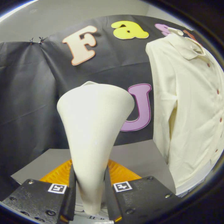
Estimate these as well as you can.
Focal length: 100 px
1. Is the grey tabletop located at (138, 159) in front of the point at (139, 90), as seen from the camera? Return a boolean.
True
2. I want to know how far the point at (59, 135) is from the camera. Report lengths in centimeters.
54.7 cm.
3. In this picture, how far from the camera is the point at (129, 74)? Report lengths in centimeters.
53.1 cm.
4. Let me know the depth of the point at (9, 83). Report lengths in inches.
13.1 in.
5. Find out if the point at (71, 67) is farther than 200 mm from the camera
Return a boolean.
True
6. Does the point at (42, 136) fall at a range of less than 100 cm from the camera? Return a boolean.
True
